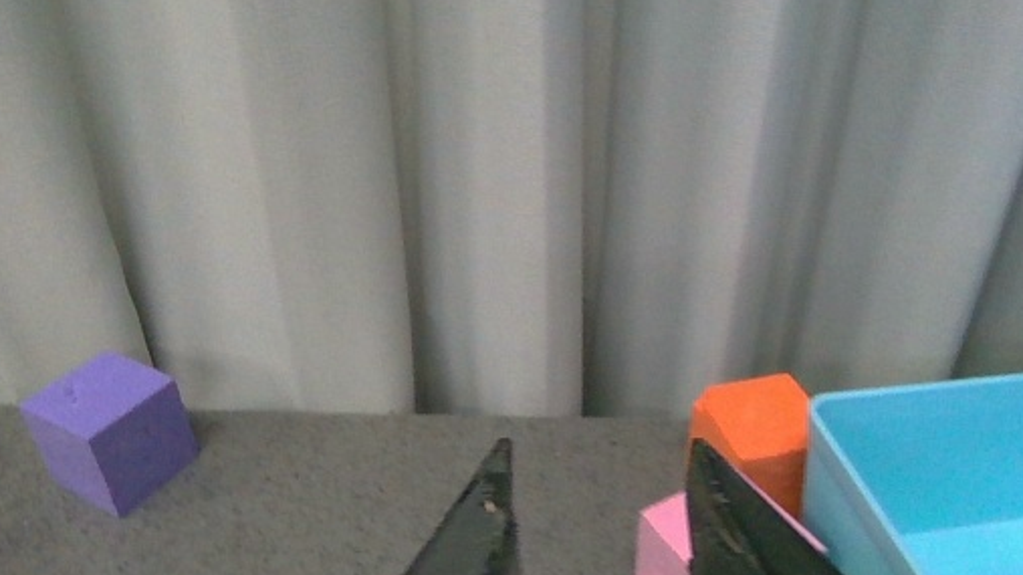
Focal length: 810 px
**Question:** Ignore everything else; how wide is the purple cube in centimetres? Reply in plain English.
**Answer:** To grasp the purple cube, the gripper must open about 8.9 cm.

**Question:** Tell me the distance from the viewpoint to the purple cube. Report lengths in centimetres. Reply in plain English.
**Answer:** The camera sees the purple cube at a depth of 43.5 cm.

